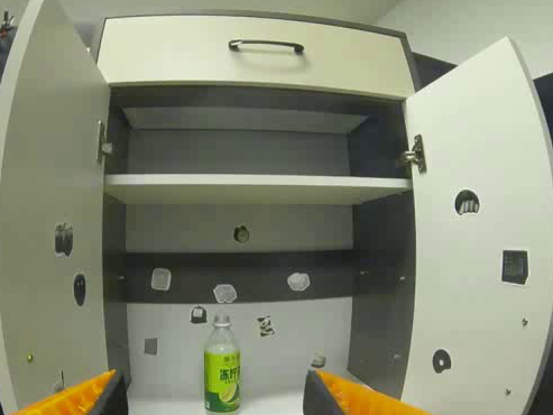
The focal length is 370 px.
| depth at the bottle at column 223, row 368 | 506mm |
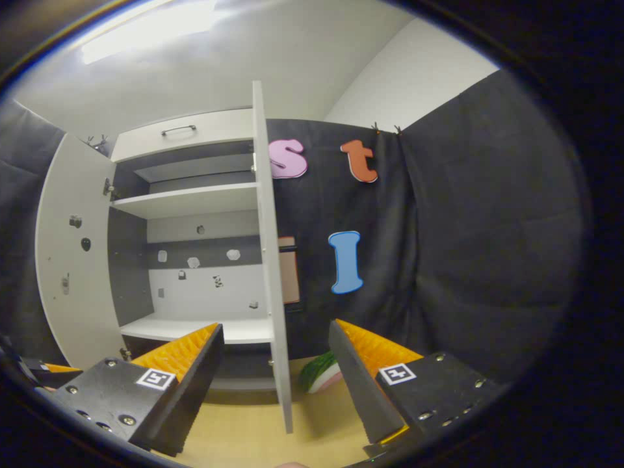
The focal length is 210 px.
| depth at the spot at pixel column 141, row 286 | 540mm |
